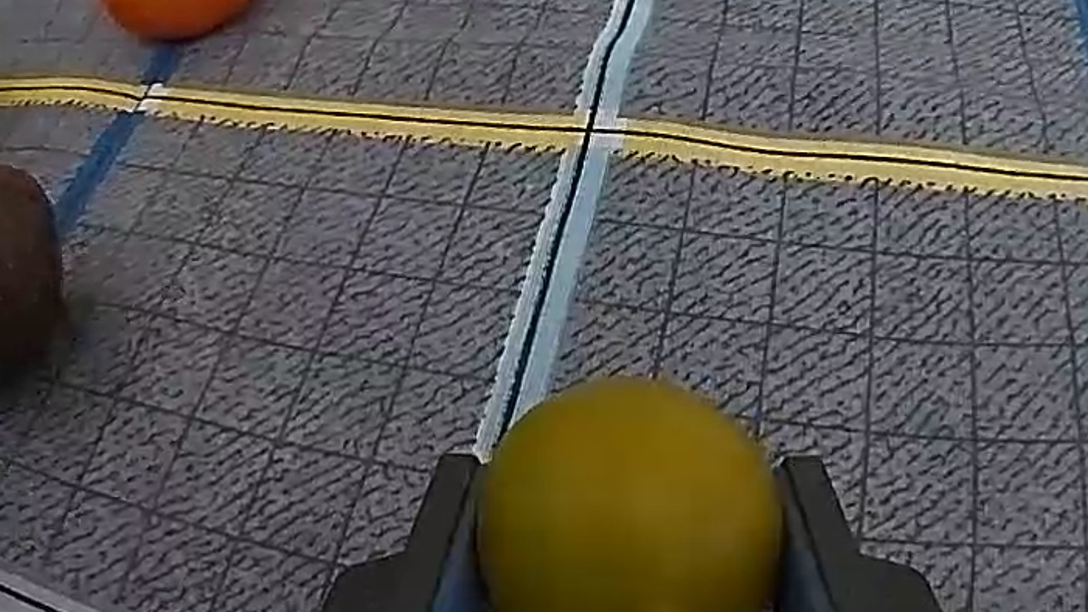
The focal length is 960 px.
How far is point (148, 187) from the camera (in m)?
0.175
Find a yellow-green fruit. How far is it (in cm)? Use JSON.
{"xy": [630, 527], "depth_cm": 9.6}
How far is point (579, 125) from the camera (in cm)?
17.8
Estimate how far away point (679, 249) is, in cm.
15.8
